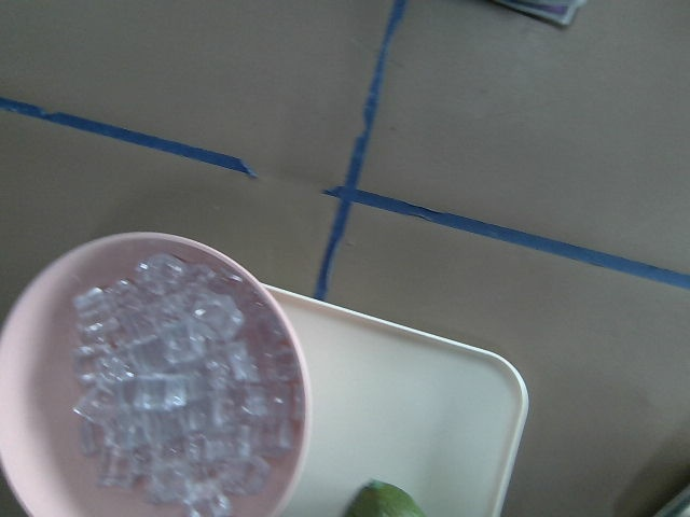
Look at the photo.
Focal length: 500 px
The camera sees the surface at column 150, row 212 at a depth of 410 millimetres.
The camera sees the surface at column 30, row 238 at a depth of 421 millimetres.
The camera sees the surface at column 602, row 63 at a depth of 374 millimetres.
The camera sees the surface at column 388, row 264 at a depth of 385 millimetres.
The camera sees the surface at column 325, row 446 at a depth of 380 millimetres.
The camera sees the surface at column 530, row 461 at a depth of 366 millimetres.
